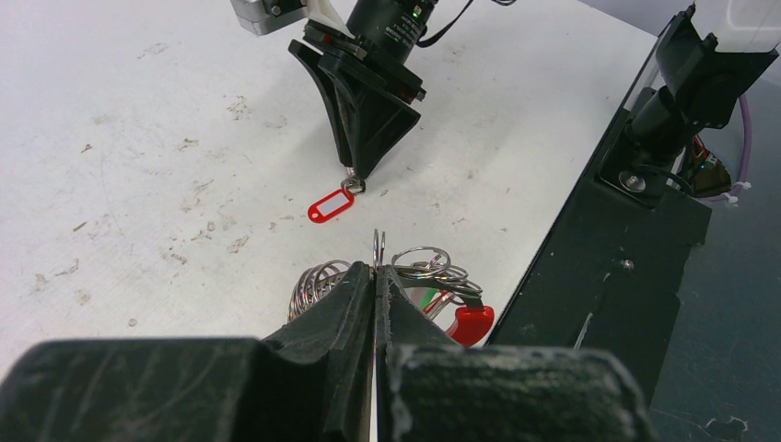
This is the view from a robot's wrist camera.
Along the gripper's forward direction, how far do the fingertips have left to the red tag seen at (340,200)? Measure in cm.
Answer:
18.6 cm
Need the left-right offset of the red tag seen at (340,200) wrt the fingertips. Measure in cm.
Answer:
left by 4.4 cm
